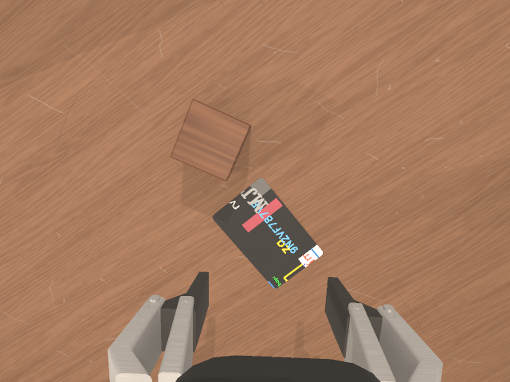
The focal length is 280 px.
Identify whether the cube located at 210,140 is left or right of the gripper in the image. left
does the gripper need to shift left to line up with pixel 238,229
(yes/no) yes
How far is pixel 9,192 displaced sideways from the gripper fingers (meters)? 0.21 meters left
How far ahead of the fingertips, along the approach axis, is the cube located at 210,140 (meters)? 0.03 meters
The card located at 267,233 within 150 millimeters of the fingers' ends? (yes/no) yes
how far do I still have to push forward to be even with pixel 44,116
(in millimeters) 70 millimeters
